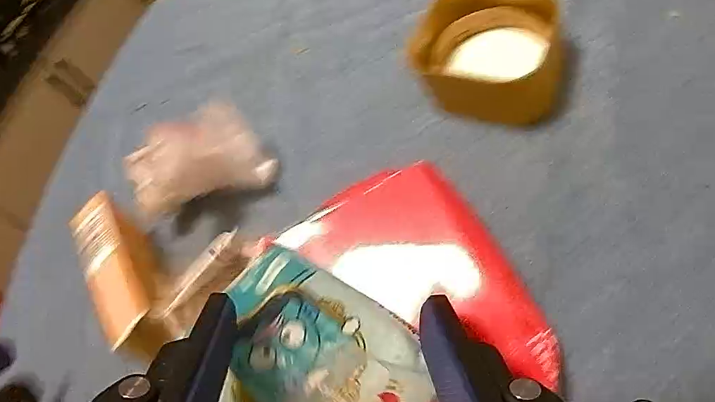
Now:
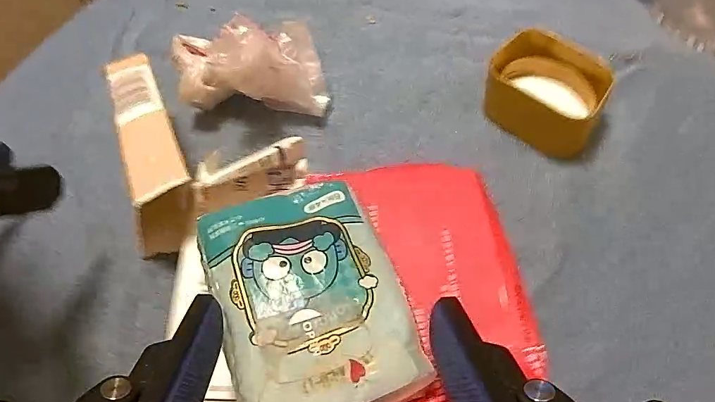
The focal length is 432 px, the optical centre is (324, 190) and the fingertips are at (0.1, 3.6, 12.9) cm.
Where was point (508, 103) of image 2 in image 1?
[449, 90]
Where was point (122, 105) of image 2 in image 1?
[91, 254]
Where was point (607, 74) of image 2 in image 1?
out of view
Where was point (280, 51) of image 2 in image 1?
[202, 142]
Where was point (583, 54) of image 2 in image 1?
out of view
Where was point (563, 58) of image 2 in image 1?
[498, 0]
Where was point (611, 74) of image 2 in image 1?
out of view
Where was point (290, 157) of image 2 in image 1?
[234, 248]
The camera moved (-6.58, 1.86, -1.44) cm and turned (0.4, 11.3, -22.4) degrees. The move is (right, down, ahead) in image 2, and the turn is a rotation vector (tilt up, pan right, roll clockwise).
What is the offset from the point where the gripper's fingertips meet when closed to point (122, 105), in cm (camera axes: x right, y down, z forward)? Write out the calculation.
Match in image 1: (91, 254)
Lens distortion: too large to triangulate
Estimated depth: about 18.8 cm
Right of the camera: about -9.6 cm
Down from the camera: about -4.1 cm
Offset = (right, down, depth) - fingertips = (-9.6, -4.1, 18.8) - (0.1, 3.6, 12.9) = (-9.7, -7.7, 5.9) cm
Would the fingertips close on that exact spot? no
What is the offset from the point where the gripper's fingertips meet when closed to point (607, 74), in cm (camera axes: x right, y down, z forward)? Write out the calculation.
Match in image 1: out of view, so can't triangulate
Estimated depth: about 19.8 cm
Right of the camera: about 15.9 cm
Down from the camera: about -6.5 cm
Offset = (right, down, depth) - fingertips = (15.9, -6.5, 19.8) - (0.1, 3.6, 12.9) = (15.8, -10.1, 6.9) cm
Would the fingertips close on that exact spot? no
